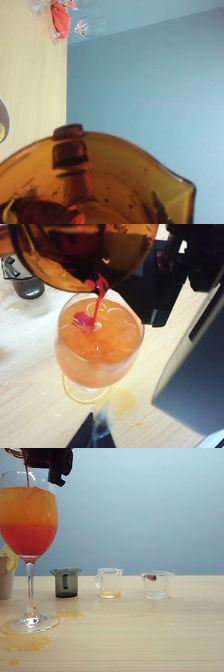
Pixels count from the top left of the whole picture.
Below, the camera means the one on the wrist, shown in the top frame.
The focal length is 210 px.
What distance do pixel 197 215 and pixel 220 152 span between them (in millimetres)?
510

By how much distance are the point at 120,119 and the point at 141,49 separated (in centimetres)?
85.9

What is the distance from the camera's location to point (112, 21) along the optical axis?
93.25 inches

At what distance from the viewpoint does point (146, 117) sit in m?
1.924

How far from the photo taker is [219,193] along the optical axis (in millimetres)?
1545

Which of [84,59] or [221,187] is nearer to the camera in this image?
[221,187]

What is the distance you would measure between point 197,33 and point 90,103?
1.341 metres

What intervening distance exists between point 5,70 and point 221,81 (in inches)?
75.28

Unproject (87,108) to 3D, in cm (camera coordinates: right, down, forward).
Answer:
(-24.9, -4.0, 211.1)

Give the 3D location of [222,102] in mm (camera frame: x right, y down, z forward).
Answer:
(953, -83, 1844)

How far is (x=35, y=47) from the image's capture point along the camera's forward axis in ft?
2.119

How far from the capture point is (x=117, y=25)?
7.942 feet

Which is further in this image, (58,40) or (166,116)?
(166,116)

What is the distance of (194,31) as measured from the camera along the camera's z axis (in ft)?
7.408

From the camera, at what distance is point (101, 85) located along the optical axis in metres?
2.204

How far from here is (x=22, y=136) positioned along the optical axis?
50.2 centimetres

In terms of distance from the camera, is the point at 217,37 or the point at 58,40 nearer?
the point at 58,40
